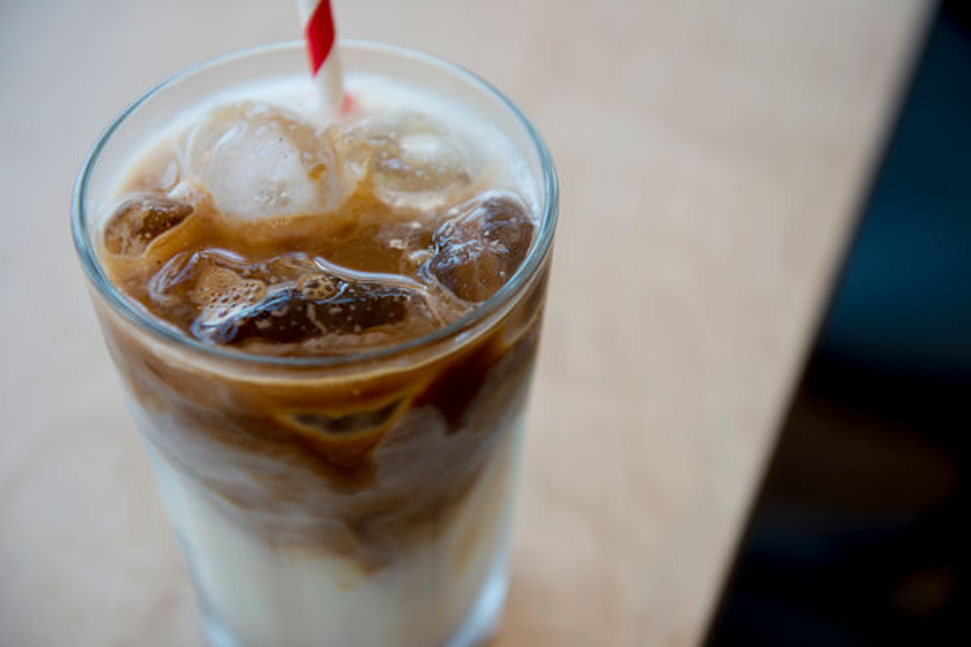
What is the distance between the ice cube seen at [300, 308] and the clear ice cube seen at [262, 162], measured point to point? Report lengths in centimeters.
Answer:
4.2 cm.
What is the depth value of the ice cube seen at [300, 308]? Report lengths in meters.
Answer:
0.264 m.
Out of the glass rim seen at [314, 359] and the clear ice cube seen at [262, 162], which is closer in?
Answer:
The glass rim.
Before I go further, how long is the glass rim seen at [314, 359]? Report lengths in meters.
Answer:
0.081 m.
